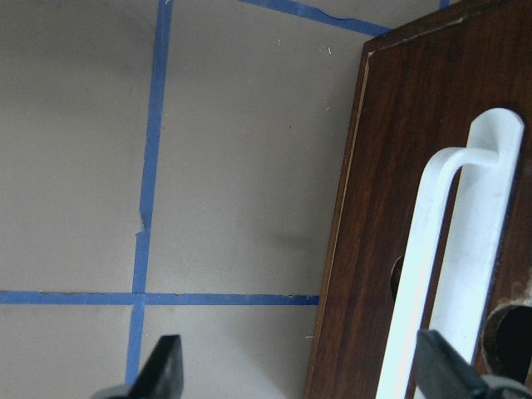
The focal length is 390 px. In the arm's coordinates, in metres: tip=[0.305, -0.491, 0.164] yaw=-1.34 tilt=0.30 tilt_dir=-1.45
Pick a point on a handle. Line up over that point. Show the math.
Handle: pixel (488, 158)
Spot straight below the gripper: (224, 244)
Error right in the picture: about 0.097 m
Error up in the picture: about 0.073 m
Picture right, in the arm's axes = (cos(yaw), sin(yaw)) = (cos(-1.34), sin(-1.34)) = (0.229, -0.973)
Picture up, in the arm's axes = (-sin(yaw), cos(yaw)) = (0.973, 0.229)
Move = error right * picture right + error up * picture up = 0.097 * (0.229, -0.973) + 0.073 * (0.973, 0.229) = (0.093, -0.078) m
New position = tip + move = (0.305, -0.491) + (0.093, -0.078) = (0.398, -0.569) m
Distance to move = sqrt(0.093^2 + (-0.078)^2) = 0.121 m
Already lined up (within 0.02 m)? 0.121 >= 0.02, so no
